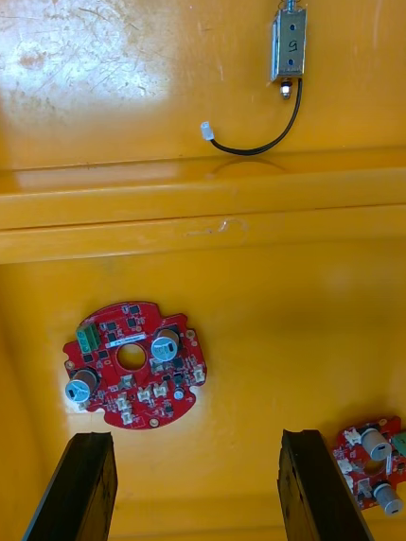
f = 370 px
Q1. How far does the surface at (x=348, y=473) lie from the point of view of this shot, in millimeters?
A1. 280

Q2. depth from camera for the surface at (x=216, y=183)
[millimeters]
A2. 153

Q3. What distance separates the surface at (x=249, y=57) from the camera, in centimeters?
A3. 19.3

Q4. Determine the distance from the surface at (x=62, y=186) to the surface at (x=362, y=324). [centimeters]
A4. 20.3

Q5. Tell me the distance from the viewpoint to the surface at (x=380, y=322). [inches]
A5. 9.8

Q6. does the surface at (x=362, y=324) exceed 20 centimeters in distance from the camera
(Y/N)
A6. Y.

